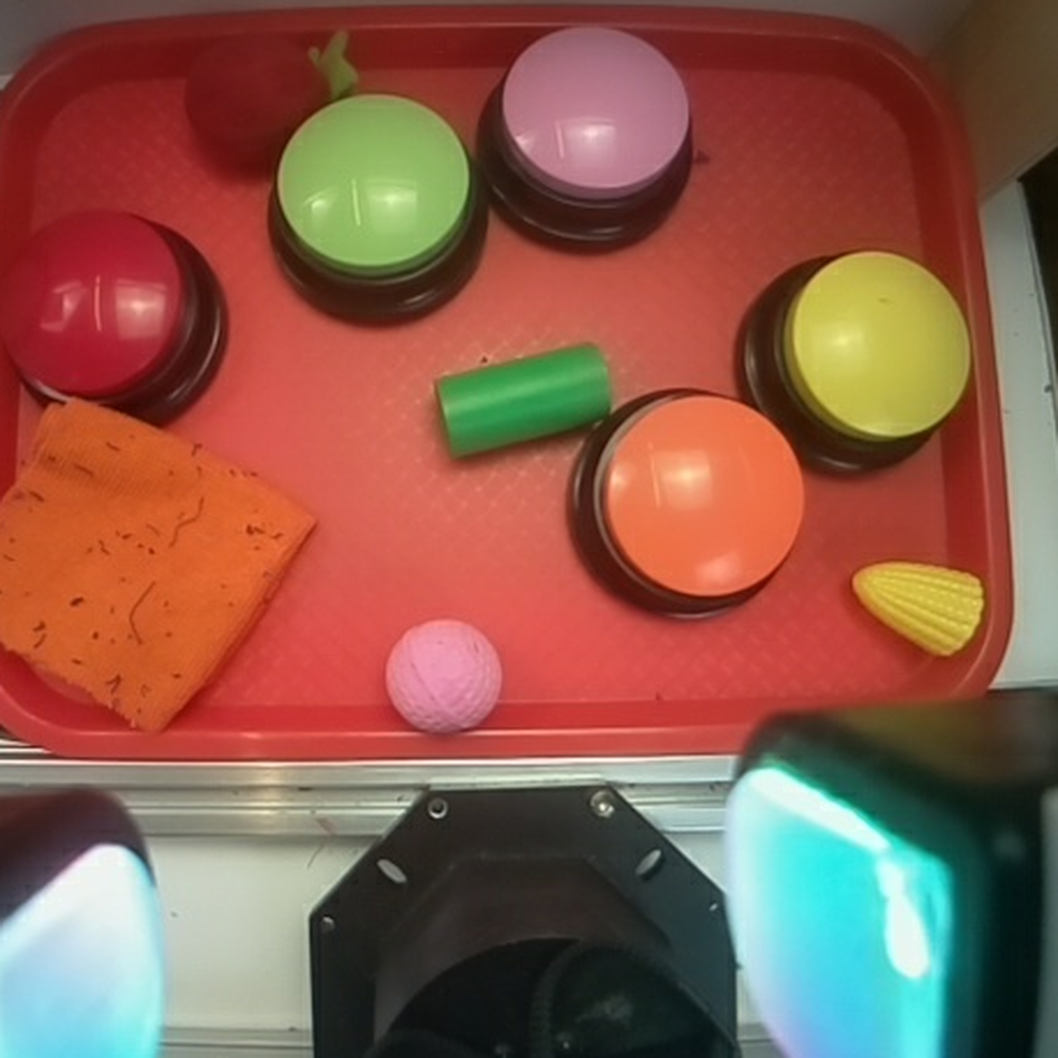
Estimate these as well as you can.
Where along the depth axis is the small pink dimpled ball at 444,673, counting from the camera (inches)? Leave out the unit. 9.9
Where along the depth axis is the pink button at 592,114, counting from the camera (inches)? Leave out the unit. 10.6
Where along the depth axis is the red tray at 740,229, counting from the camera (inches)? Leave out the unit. 11.8
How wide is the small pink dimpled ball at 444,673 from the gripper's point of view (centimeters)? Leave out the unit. 4.0
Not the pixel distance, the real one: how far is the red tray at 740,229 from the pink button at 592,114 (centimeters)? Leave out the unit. 7.7
